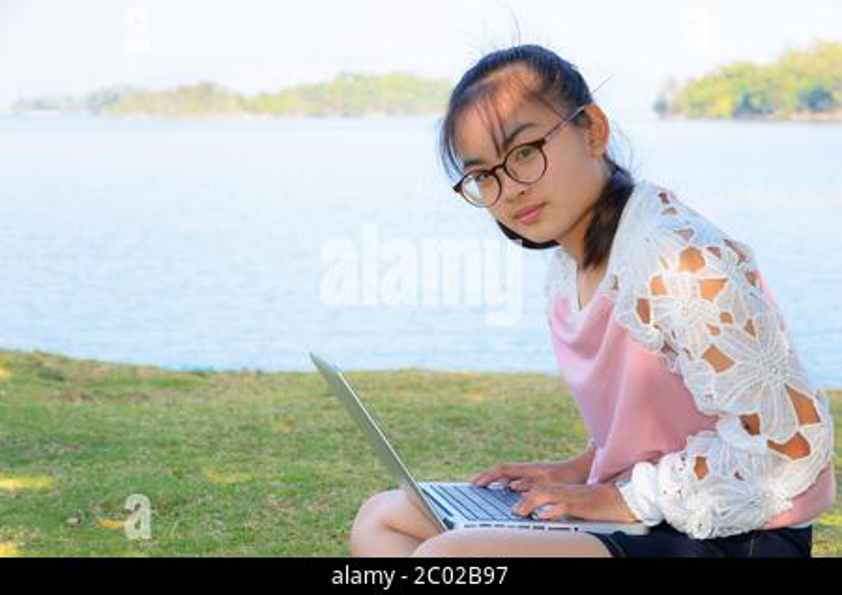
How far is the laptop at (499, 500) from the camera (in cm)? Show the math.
Edges: (310, 357), (644, 532)
Physical size ≈ 34.7 cm
Size in the image = √((644 − 310)² + (532 − 357)²) = 377 px
Focal length ≈ 2230 px
Distance from the camera = focal length × physical size / size in the image = 2230 × 34.7 / 377 = 205.3 cm
